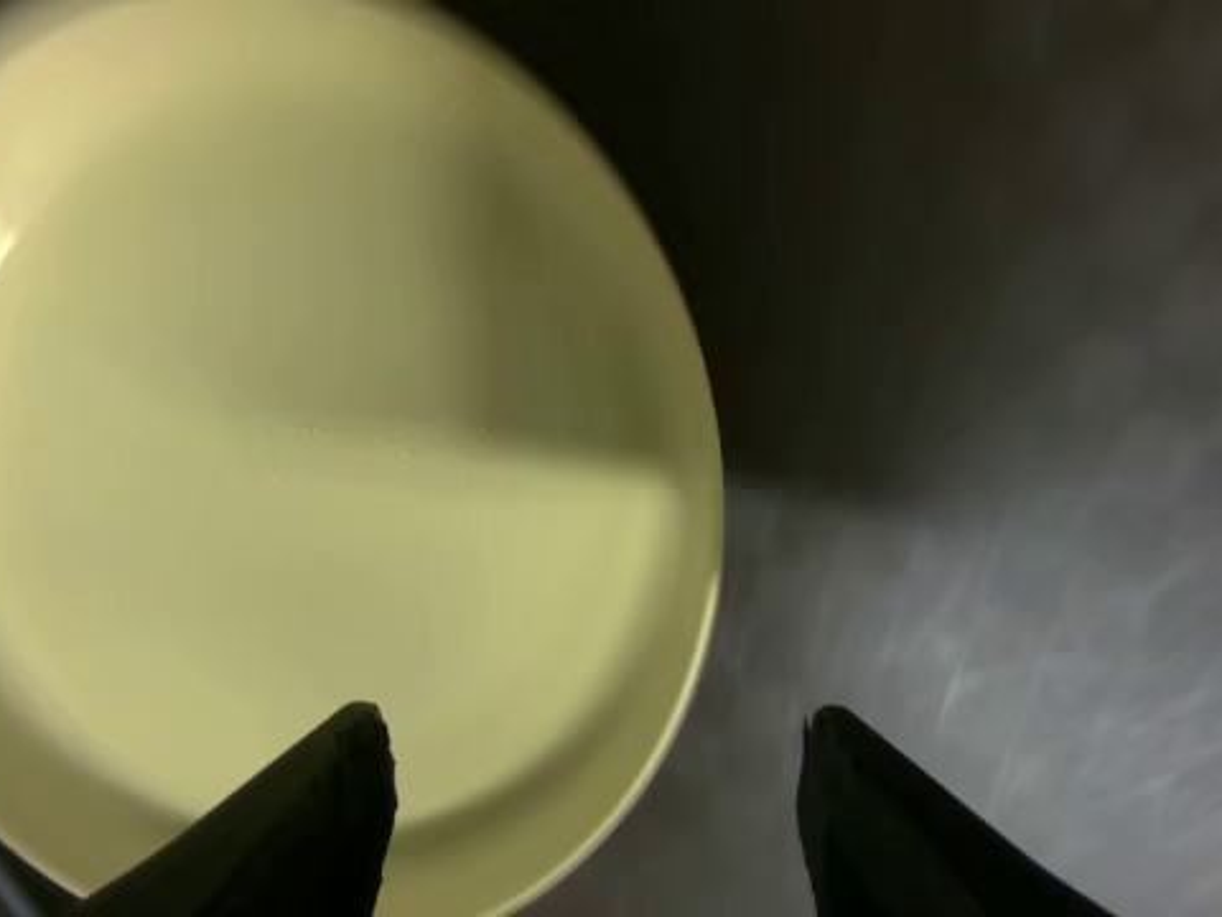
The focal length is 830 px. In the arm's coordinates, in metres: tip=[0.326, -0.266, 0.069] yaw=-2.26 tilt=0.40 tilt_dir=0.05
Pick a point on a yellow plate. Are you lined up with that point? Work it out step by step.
Yellow plate: at (263, 444)
Spot straight below the gripper: (677, 580)
Offset right in the image ≈ -0.095 m
Offset up in the image ≈ 0.021 m
Image right, in the arm's axes = (cos(yaw), sin(yaw)) = (cos(-2.26), sin(-2.26)) = (-0.636, -0.772)
Image up, in the arm's axes = (-sin(yaw), cos(yaw)) = (0.772, -0.636)
Move = offset right * image right + offset up * image up = -0.095 * (-0.636, -0.772) + 0.021 * (0.772, -0.636) = (0.077, 0.060) m
Target = tip + move = (0.326, -0.266) + (0.077, 0.060) = (0.403, -0.206) m
Distance to move = sqrt(0.077^2 + 0.060^2) = 0.098 m
Lined up (within 0.02 m)? 0.098 >= 0.02, so no
